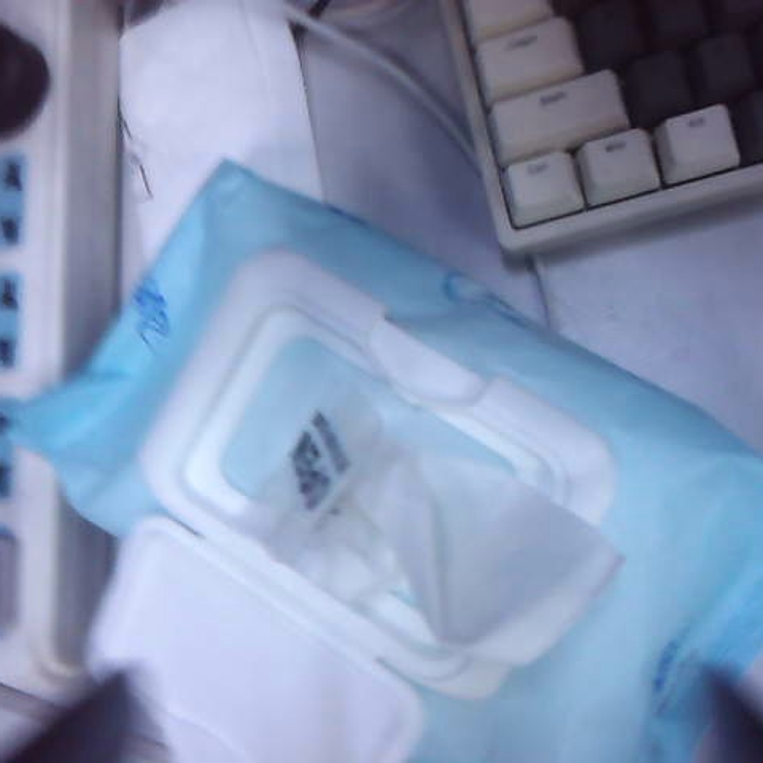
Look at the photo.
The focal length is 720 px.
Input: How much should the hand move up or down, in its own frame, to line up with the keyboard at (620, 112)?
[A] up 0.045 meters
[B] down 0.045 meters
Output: [A]
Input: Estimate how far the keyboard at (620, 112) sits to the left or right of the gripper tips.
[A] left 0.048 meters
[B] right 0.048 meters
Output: [B]
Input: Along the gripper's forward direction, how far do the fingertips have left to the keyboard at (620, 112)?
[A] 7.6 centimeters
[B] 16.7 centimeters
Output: [B]
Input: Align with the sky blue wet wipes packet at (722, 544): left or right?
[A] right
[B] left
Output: [A]
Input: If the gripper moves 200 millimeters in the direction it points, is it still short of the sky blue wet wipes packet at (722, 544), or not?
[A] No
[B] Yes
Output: [A]
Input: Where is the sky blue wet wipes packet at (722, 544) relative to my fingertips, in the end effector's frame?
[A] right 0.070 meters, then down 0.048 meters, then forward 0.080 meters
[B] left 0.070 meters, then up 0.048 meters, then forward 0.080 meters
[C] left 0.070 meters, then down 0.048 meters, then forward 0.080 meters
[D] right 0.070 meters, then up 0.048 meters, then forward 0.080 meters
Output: [A]
